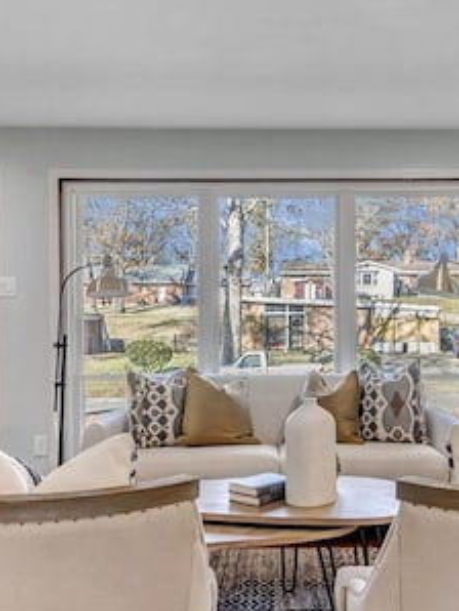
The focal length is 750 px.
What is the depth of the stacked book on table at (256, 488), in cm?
254.3
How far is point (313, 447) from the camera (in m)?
2.527
